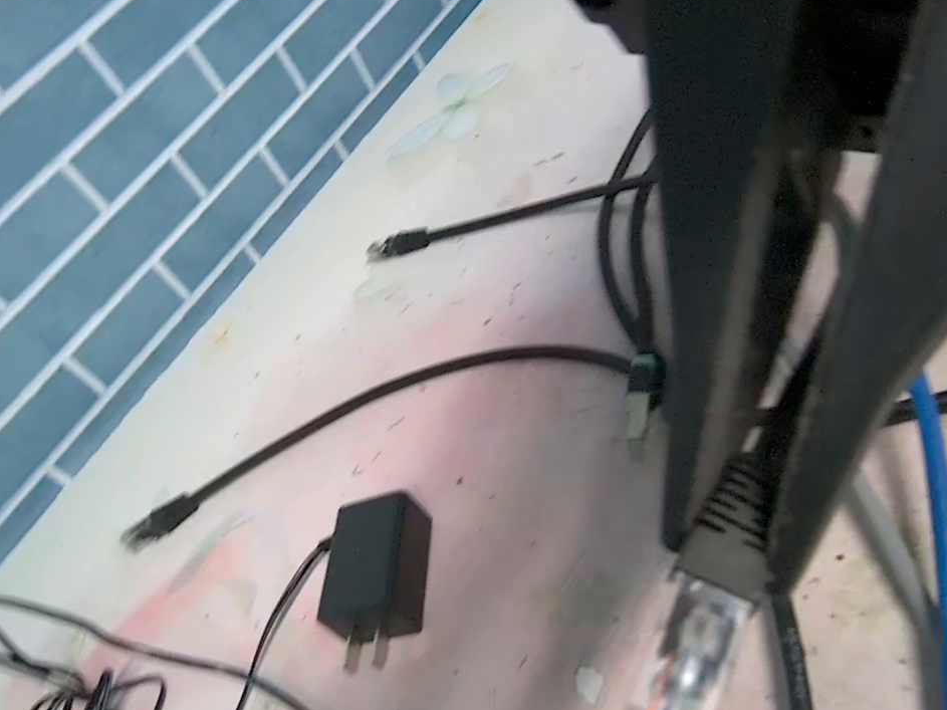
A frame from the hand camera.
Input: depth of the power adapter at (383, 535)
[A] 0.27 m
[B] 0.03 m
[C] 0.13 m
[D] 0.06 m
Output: A
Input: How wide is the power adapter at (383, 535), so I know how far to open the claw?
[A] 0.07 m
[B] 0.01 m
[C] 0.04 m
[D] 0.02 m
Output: C
